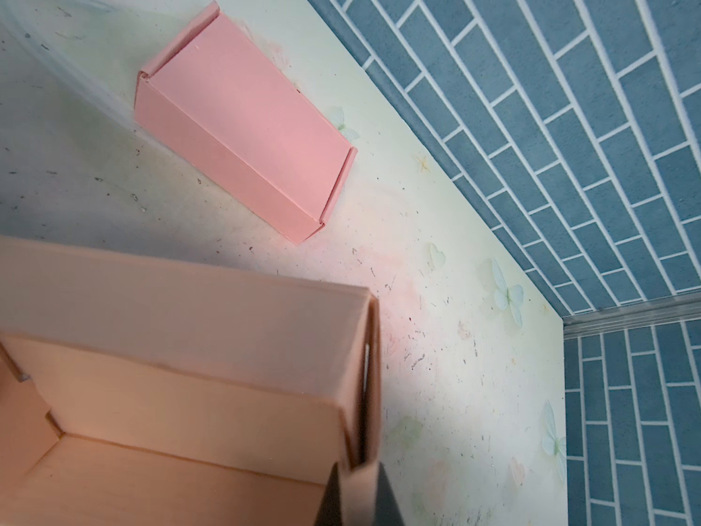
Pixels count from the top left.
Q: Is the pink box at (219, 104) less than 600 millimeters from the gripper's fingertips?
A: yes
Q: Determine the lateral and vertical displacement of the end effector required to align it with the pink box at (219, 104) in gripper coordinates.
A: left by 95 millimeters; up by 99 millimeters
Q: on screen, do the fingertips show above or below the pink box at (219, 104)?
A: below
